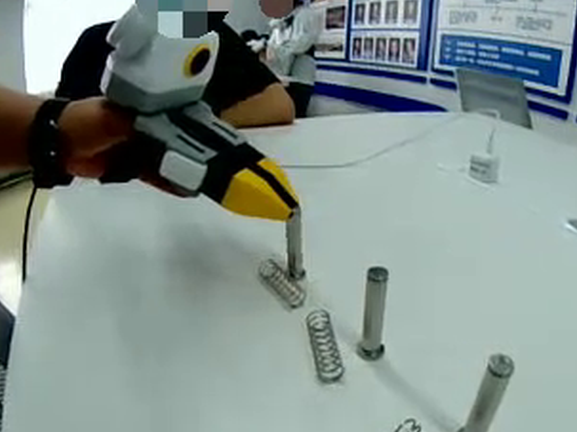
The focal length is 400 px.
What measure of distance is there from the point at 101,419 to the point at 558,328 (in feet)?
1.015

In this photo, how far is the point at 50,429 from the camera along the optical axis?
0.180 metres

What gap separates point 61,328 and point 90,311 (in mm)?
28

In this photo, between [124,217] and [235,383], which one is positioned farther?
[124,217]

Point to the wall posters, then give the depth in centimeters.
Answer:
[513,8], 198.9 centimeters

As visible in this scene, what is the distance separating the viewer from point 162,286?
311 millimetres

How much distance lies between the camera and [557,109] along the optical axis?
1898 mm

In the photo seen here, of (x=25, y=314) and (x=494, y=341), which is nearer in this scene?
(x=494, y=341)

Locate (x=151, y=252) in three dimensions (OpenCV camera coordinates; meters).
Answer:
(-0.131, 0.029, 0.368)

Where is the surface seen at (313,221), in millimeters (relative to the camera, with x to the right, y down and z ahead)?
(25, 6, 406)

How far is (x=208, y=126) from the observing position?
30.9 cm

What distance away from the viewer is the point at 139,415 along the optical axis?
0.627ft

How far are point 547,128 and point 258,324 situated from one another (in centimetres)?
238.4

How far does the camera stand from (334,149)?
672mm

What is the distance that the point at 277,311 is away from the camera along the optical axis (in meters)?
0.273

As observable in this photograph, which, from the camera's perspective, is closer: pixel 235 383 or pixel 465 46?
pixel 235 383

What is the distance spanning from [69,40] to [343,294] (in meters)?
4.515

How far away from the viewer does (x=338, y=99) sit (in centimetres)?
407.1
